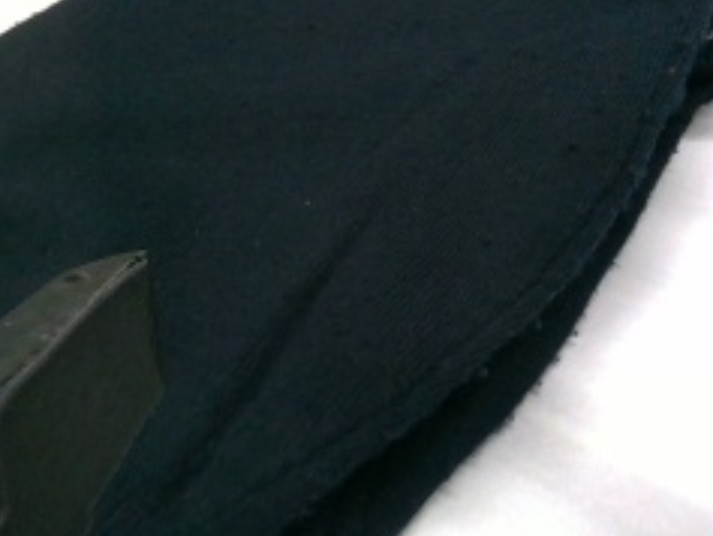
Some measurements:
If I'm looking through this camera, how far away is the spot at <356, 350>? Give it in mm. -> 144 millimetres
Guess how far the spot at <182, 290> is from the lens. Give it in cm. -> 17.5 centimetres
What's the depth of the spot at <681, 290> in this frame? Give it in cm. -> 15.8 centimetres
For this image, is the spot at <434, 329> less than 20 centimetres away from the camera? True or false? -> True
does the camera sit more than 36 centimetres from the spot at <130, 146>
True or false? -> False
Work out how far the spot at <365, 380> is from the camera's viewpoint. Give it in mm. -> 140 millimetres
